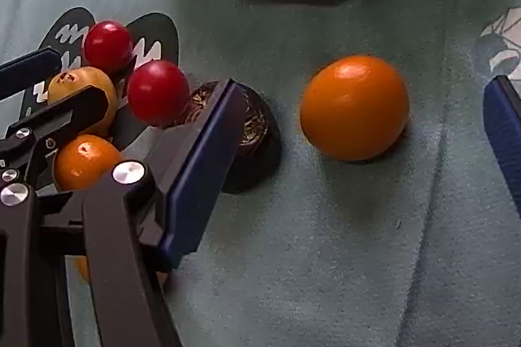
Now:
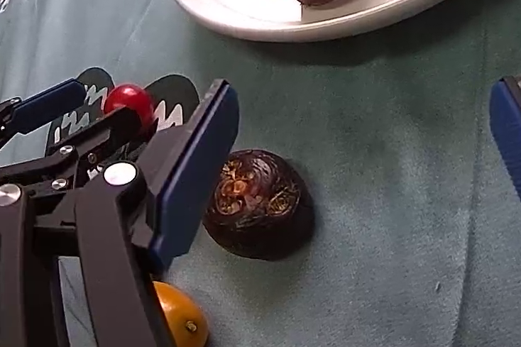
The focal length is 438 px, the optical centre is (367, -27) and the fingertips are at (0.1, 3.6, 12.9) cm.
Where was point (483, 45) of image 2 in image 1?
out of view
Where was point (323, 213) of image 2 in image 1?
[289, 146]
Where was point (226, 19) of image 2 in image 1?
out of view
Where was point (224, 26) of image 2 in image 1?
out of view
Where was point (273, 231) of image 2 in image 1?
[239, 159]
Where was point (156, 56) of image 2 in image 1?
out of view
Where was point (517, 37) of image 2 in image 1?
out of view
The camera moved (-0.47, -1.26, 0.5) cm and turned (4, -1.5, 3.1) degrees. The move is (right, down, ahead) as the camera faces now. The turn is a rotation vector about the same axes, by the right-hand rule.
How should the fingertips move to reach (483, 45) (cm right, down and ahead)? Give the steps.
Match in image 1: out of view, so can't triangulate
Estimated depth ≈ 17.6 cm
Right of the camera ≈ 4.8 cm
Down from the camera ≈ 3.0 cm
Offset = (right, down, depth) − fingertips = (4.8, 3.0, 17.6) − (0.1, 3.6, 12.9) = (4.7, -0.6, 4.7) cm
Between the fingers? no
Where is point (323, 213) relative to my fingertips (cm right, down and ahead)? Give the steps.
Match in image 1: (289, 146)
Lens distortion: too large to triangulate
Estimated depth ≈ 14.8 cm
Right of the camera ≈ -1.7 cm
Down from the camera ≈ 9.2 cm
Offset = (right, down, depth) − fingertips = (-1.7, 9.2, 14.8) − (0.1, 3.6, 12.9) = (-1.8, 5.6, 1.9) cm
Between the fingers? no
